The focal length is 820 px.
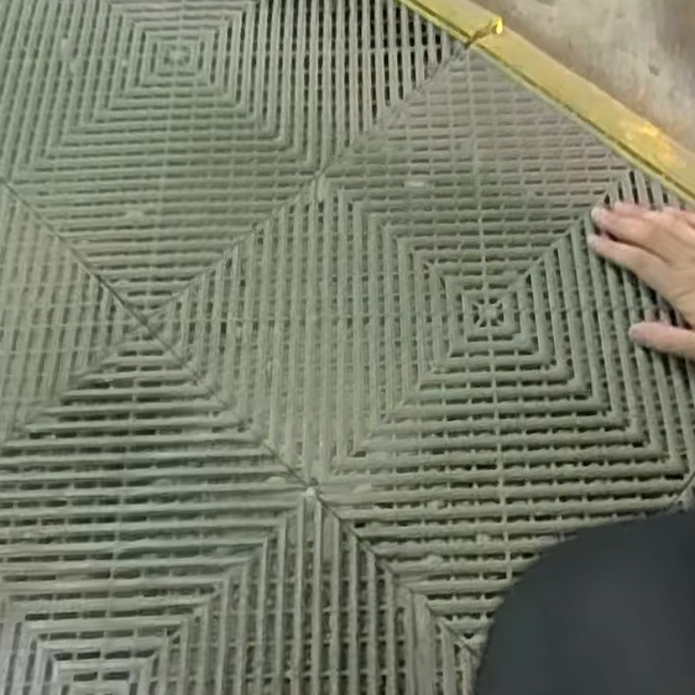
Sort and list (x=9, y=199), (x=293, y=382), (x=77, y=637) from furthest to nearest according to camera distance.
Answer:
(x=9, y=199) → (x=293, y=382) → (x=77, y=637)

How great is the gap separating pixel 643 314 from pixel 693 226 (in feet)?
0.288

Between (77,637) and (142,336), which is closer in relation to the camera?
(77,637)

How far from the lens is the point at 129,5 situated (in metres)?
0.832

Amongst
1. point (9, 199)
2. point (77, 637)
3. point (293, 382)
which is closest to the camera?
point (77, 637)

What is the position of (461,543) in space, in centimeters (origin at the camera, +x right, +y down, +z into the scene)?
(8.7, 14.3, 61.8)

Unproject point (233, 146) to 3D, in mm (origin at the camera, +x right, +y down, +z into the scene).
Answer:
(-106, -191, 762)

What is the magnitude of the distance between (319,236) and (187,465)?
225mm

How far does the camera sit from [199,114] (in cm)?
77.4

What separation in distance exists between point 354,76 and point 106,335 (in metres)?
0.344

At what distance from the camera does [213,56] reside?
2.642 ft

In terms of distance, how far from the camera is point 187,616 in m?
0.615

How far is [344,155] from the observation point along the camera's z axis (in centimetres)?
75.3

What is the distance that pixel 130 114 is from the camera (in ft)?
2.564

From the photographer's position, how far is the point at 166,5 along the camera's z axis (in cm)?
82.4

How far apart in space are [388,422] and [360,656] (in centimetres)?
16.9

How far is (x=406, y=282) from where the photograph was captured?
699 mm

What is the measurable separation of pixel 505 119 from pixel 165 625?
1.691 ft

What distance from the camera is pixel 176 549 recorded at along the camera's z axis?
2.071 ft

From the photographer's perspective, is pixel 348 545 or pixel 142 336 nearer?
pixel 348 545

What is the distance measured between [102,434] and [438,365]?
0.271 m

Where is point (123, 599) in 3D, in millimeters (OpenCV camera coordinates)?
(-159, 178, 621)

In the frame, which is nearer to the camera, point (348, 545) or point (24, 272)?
point (348, 545)
